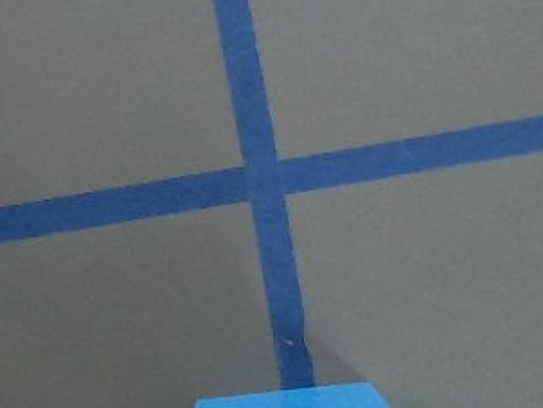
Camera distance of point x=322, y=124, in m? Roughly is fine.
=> 0.24
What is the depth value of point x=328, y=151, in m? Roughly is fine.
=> 0.24
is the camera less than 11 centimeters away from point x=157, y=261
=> No
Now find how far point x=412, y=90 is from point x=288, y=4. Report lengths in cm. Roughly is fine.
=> 4
